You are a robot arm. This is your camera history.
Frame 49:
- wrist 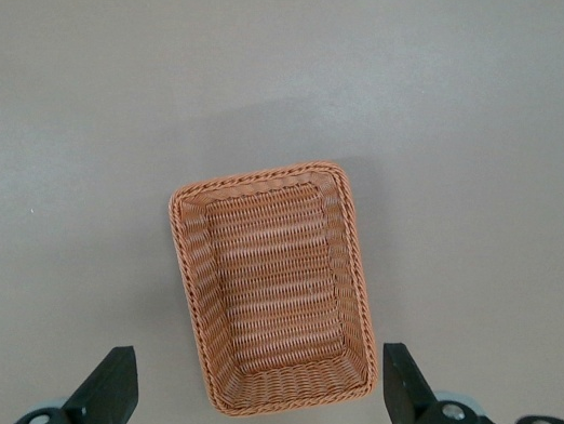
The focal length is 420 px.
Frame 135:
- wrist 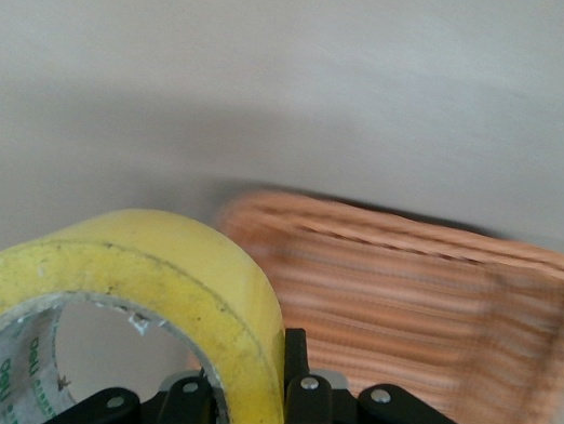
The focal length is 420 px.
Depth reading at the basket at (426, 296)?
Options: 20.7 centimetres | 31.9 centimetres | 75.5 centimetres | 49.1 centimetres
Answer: 31.9 centimetres
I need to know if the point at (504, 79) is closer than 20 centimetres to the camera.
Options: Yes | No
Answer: No
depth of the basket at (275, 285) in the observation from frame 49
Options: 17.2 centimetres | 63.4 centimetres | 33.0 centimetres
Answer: 63.4 centimetres
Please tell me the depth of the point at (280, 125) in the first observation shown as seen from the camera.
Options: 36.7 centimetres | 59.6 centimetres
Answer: 59.6 centimetres
